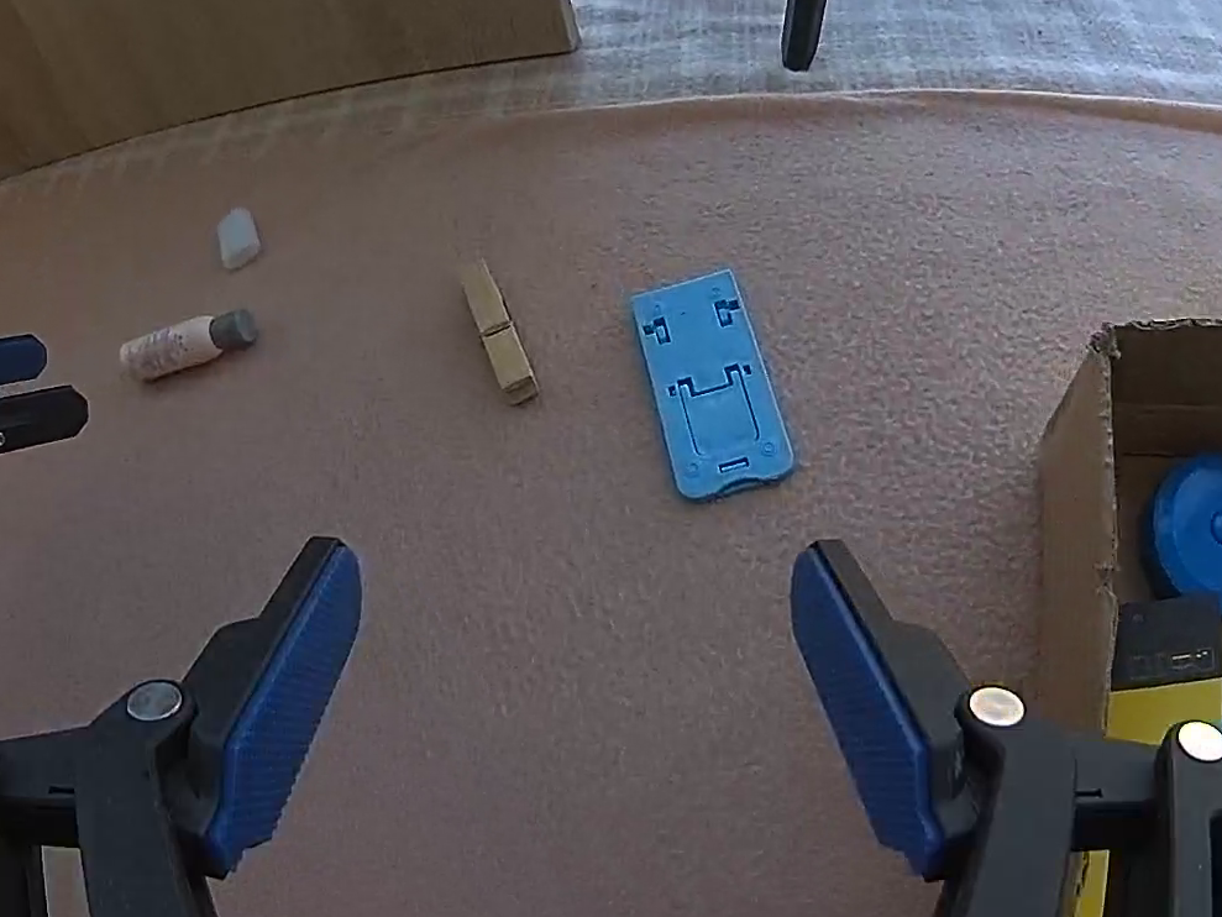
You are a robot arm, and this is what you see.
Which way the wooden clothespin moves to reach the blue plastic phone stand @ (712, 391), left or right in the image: right.
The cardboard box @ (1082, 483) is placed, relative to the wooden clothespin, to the right in this shot.
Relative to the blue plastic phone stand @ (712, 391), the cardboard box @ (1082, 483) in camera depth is closer.
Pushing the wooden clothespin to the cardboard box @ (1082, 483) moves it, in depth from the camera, closer
